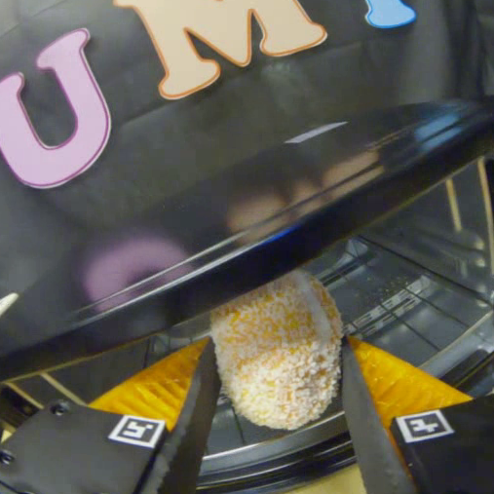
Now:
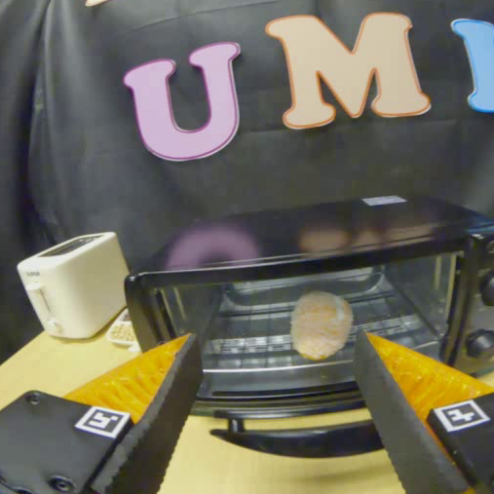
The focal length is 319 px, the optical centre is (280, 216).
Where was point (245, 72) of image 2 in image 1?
[101, 57]
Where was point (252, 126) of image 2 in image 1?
[128, 114]
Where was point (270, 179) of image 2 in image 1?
[169, 168]
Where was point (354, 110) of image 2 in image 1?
[240, 58]
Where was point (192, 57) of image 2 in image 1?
[39, 61]
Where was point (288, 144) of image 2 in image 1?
[176, 121]
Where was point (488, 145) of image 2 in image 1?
[404, 58]
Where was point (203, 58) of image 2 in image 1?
[51, 58]
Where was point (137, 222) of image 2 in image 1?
[52, 269]
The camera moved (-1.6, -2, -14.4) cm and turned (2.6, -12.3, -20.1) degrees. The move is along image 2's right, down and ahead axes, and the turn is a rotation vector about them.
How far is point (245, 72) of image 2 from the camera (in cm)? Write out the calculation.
Match in image 1: (101, 57)
Lens distortion: too large to triangulate
Estimated depth ≈ 66.9 cm
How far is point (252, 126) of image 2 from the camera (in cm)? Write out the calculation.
Match in image 1: (128, 114)
Lens distortion: too large to triangulate
Estimated depth ≈ 70.0 cm
